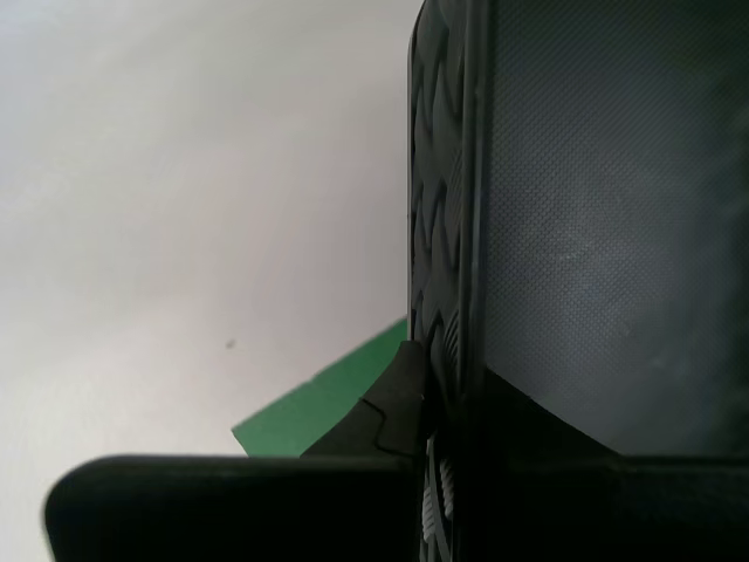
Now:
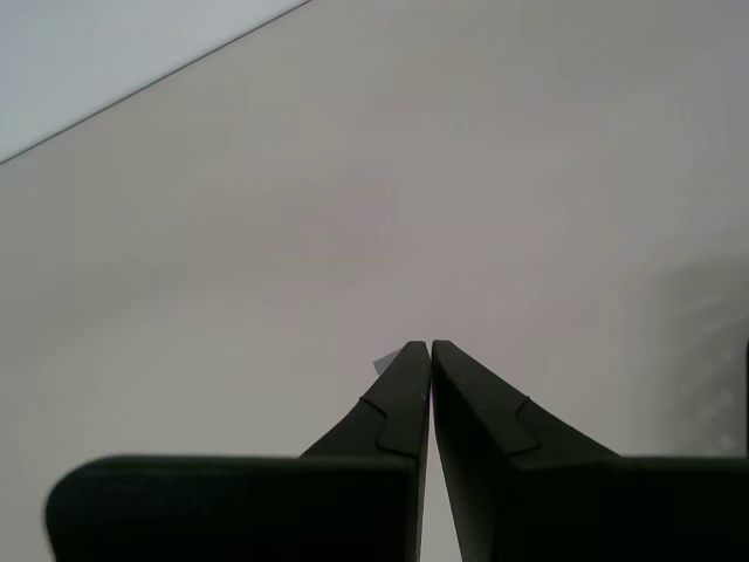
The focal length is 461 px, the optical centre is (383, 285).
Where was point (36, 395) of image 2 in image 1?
out of view
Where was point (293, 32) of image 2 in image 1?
out of view
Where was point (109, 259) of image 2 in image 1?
out of view
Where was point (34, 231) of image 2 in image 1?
out of view
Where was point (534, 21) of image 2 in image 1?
out of view
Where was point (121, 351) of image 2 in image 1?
out of view
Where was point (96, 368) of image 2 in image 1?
out of view
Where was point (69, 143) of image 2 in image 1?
out of view
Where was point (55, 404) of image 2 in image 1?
out of view
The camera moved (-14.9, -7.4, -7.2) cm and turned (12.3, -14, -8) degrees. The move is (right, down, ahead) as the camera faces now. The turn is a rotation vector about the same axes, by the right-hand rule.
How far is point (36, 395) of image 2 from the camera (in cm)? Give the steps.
Same point in image 1: out of view, so can't triangulate
Estimated depth ~ 32.2 cm
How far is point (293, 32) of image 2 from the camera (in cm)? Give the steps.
Same point in image 1: out of view, so can't triangulate
Estimated depth ~ 32.8 cm
